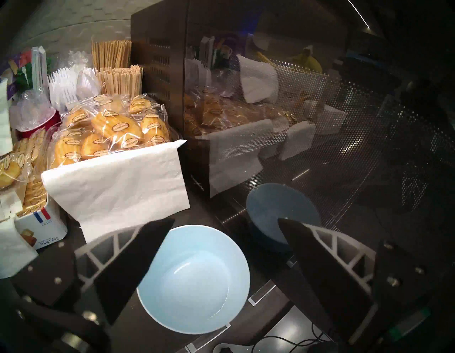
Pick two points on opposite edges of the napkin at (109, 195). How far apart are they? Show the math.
Real size ~ 16.3 cm
Endpoints: (62, 207), (183, 177)
Apparent size = sqrt((183 - 62)**2 + (207 - 177)**2) = 125 px
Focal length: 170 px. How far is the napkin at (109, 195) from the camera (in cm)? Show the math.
Depth = focal length * real size / apparent size = 170 * 16.3 / 125 = 22.2 cm
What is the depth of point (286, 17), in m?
0.119
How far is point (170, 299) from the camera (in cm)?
18.7
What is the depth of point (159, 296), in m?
0.184
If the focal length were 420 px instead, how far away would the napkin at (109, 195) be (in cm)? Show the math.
Depth = focal length * real size / apparent size = 420 * 16.3 / 125 = 54.8 cm
